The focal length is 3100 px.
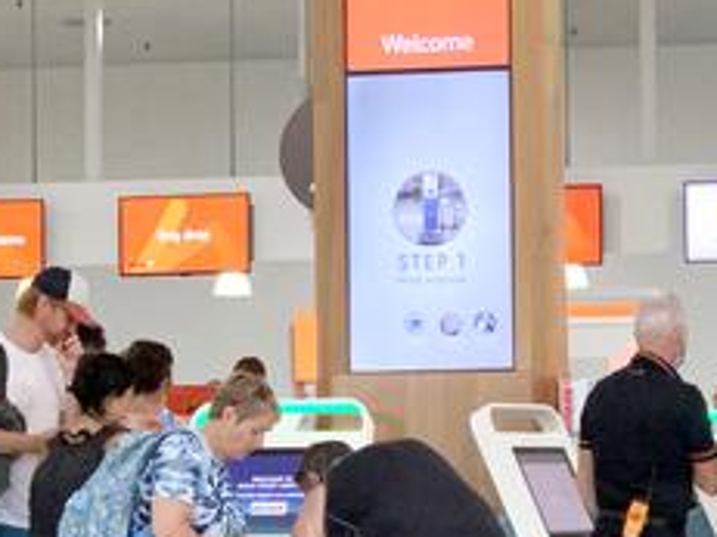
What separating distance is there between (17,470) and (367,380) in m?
1.19

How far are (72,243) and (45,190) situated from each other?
364mm

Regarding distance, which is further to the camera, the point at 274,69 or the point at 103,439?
the point at 274,69

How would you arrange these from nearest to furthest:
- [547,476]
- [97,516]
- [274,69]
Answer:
[97,516] < [547,476] < [274,69]

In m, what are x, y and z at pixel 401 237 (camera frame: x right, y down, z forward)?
(0.14, -0.10, 10.04)

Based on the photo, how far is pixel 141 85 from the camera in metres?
24.0

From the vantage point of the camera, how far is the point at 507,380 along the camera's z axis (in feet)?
32.4

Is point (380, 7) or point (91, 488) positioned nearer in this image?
point (91, 488)

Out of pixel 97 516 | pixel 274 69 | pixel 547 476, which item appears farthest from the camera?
pixel 274 69

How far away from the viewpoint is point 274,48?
2321 cm

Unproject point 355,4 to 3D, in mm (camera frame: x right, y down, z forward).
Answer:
(-9, -860, 10159)

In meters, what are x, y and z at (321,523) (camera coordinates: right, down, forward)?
(-0.09, 0.60, 7.29)

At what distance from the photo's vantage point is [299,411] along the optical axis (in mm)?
8989

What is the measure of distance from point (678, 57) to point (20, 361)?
13786 millimetres

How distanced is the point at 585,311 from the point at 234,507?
351 inches

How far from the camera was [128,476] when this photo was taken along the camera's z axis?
25.6 ft

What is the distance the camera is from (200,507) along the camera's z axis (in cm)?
773

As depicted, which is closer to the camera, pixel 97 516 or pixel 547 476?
pixel 97 516

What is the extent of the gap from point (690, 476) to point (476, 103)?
1621 millimetres

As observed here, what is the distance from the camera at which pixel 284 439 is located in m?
8.86

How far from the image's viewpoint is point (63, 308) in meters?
9.65

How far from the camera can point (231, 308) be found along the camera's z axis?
77.5ft

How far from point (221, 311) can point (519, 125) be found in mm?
13793
